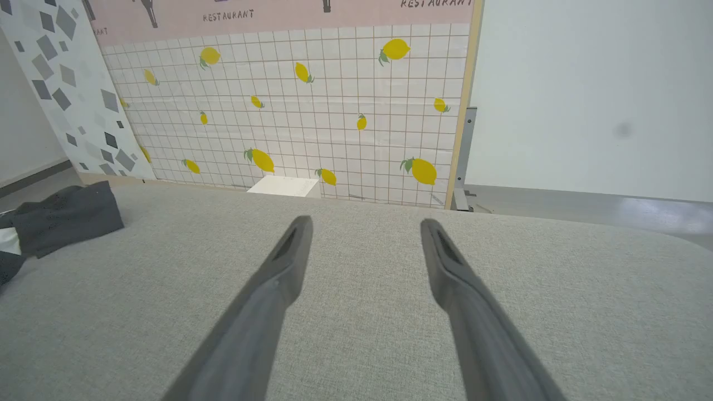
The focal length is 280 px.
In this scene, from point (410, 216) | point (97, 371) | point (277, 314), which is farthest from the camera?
point (410, 216)

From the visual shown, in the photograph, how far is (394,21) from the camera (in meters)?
0.713

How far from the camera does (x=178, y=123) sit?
1.050 m

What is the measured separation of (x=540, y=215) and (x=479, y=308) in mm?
1225

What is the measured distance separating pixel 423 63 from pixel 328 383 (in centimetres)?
77.1

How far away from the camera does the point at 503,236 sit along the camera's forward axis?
35.5 centimetres

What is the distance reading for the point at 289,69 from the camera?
2.767 feet

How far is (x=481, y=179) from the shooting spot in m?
1.059

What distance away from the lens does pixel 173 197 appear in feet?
1.584

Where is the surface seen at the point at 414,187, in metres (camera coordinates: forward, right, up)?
(0.937, 0.200, 0.041)

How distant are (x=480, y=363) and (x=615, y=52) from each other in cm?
112.2

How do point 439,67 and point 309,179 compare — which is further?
point 309,179

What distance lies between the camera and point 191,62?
0.905 meters

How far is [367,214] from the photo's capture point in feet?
1.349

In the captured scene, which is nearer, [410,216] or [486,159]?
[410,216]

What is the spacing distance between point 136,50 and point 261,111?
0.499 metres

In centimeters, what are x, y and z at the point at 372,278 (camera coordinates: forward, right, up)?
(28.8, 1.8, -8.2)

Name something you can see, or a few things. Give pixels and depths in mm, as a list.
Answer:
- garment (61, 218): 360 mm
